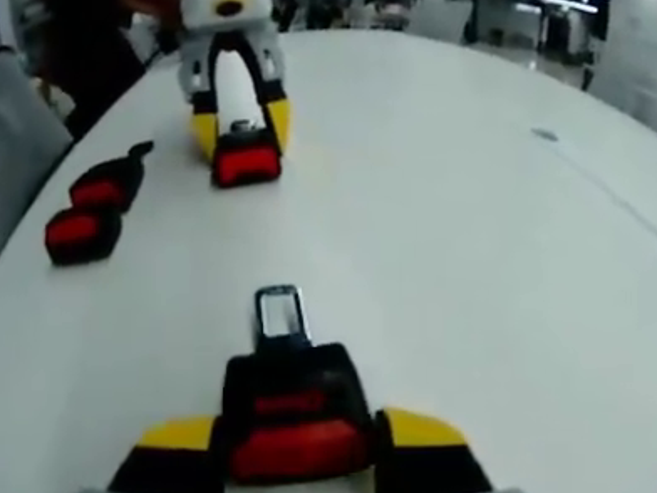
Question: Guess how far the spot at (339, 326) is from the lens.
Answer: 162mm

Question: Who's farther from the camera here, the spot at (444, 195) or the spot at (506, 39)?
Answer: The spot at (506, 39)

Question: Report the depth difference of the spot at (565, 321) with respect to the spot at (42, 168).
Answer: -156mm

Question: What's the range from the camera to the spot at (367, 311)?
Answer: 169mm

